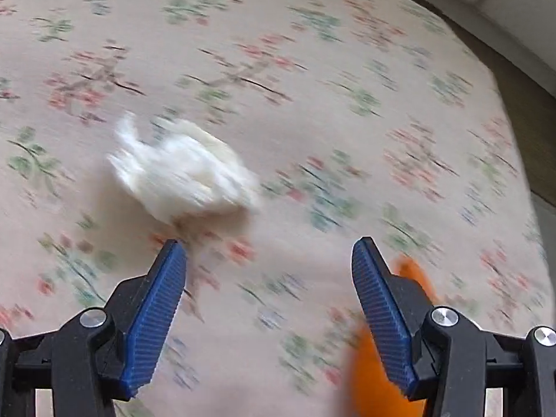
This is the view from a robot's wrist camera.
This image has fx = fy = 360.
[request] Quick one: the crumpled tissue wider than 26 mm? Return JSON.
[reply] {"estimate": true}
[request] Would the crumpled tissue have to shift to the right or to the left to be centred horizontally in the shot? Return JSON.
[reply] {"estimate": "right"}
